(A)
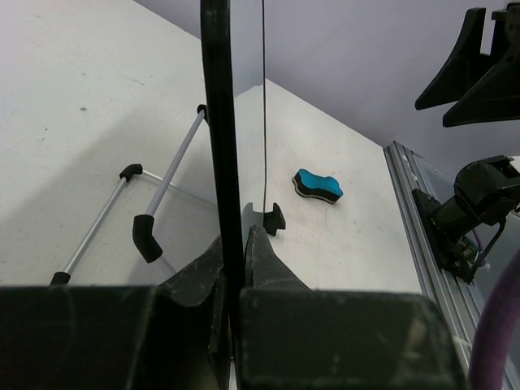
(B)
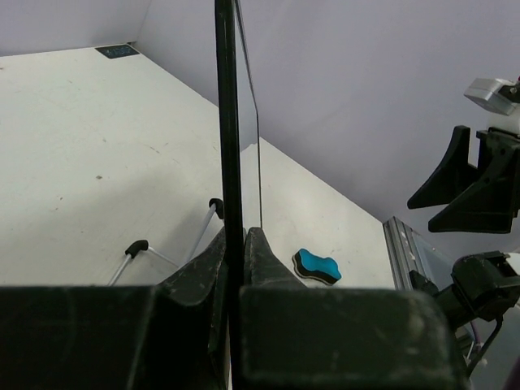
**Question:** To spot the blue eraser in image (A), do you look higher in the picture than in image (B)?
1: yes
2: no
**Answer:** 1

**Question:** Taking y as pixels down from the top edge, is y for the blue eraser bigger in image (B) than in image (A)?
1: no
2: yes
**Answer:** 2

